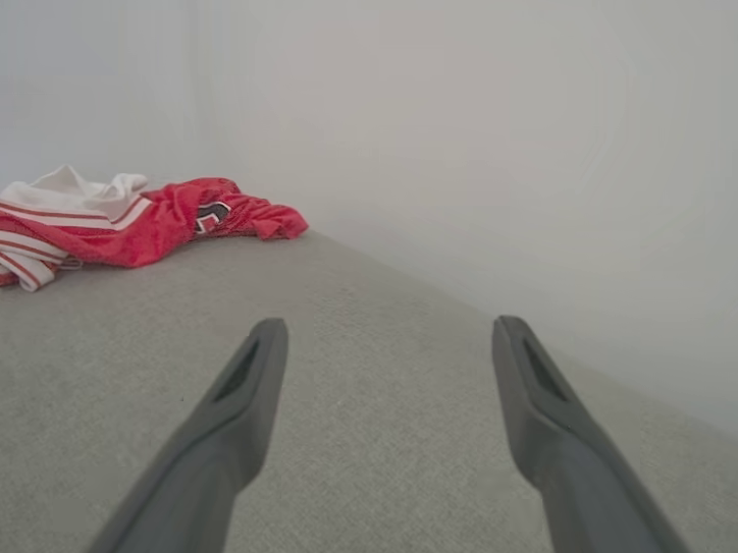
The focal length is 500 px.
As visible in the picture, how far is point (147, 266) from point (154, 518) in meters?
0.452

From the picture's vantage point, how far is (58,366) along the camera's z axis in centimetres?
35.2

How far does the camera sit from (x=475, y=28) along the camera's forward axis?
1.708ft

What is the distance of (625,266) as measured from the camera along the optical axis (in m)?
0.503

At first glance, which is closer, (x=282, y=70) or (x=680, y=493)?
(x=680, y=493)

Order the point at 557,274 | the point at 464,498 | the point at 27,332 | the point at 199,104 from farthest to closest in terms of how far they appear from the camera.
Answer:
the point at 199,104 → the point at 557,274 → the point at 27,332 → the point at 464,498

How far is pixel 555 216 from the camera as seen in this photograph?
0.535 m

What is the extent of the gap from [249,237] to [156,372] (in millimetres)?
234

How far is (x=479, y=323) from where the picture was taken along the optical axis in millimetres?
443

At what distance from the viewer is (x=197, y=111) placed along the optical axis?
3.277 feet

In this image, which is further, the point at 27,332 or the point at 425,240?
the point at 425,240

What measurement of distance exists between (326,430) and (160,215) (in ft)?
0.993

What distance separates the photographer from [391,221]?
0.699 metres

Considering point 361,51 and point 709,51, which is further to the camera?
point 361,51

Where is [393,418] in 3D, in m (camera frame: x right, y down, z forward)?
(0.016, 0.091, 0.331)

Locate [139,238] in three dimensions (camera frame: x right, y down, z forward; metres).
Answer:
(-0.222, -0.036, 0.487)

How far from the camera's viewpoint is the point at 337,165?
746mm

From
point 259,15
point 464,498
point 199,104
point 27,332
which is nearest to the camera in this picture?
point 464,498

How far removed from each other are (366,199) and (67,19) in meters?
0.621

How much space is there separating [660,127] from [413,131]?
28.4 centimetres

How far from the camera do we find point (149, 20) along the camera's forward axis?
3.018 ft

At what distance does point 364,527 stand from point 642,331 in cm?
38.3

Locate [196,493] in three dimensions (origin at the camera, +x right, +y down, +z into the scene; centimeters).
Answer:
(-2.5, 3.2, 7.6)
